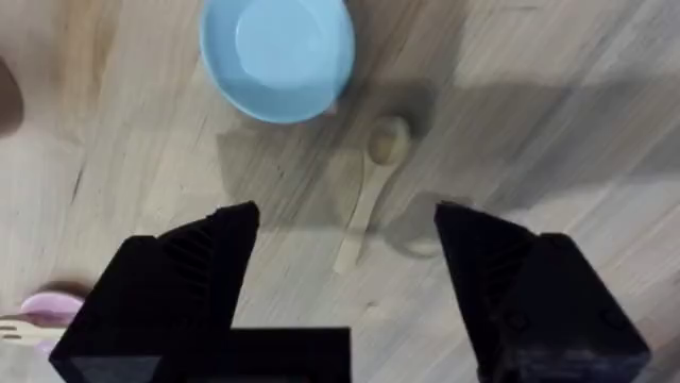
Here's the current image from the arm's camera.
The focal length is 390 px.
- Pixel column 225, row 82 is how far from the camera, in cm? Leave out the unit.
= 20.7
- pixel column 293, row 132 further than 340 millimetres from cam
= No
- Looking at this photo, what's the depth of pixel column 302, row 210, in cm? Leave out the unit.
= 24.6
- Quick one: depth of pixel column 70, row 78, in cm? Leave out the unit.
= 22.6
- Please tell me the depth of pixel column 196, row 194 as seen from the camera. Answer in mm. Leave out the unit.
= 249
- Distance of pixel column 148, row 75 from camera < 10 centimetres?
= No
